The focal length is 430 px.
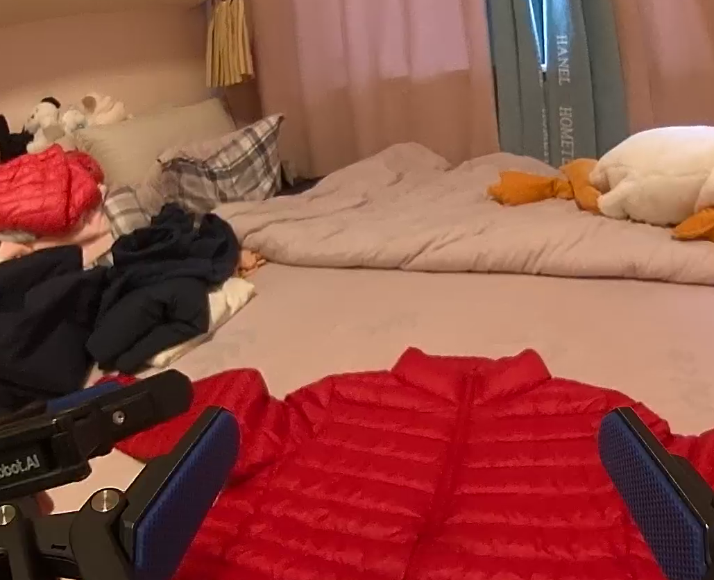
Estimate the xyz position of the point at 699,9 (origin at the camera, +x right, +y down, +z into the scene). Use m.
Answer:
(1.045, -0.920, 0.809)

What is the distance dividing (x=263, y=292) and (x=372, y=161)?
0.77 m

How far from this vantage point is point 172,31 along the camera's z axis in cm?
154.5

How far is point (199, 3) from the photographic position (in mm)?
1568

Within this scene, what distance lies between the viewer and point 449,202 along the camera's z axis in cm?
110.5

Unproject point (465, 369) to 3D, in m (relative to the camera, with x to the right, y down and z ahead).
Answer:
(0.133, 0.099, 0.509)

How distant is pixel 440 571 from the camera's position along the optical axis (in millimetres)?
271

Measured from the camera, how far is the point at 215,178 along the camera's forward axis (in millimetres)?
1272

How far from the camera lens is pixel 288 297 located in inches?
34.85

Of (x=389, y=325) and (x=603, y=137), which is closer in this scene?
(x=389, y=325)

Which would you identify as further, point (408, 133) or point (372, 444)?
point (408, 133)

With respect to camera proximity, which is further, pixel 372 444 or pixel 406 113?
pixel 406 113

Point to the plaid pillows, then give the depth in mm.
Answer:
(223, 165), 1315 mm

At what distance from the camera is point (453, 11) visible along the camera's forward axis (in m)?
1.27

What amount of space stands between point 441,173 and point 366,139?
1.241ft

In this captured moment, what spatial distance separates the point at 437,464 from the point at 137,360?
0.57 metres

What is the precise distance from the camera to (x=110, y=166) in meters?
1.17

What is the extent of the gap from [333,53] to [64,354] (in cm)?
145.0
